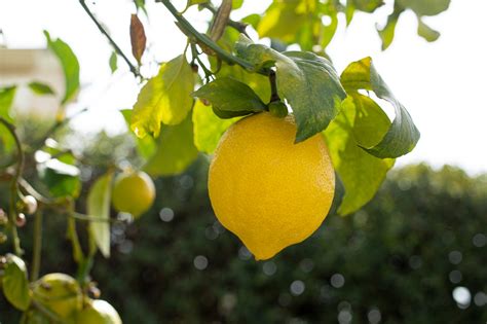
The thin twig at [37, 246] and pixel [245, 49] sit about 16 in from each other.
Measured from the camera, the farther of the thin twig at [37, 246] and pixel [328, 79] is the thin twig at [37, 246].
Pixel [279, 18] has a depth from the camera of 36 in.
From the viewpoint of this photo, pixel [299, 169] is 24 in away.
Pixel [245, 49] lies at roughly 23 in from the camera.
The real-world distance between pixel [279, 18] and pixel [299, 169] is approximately 13 in.
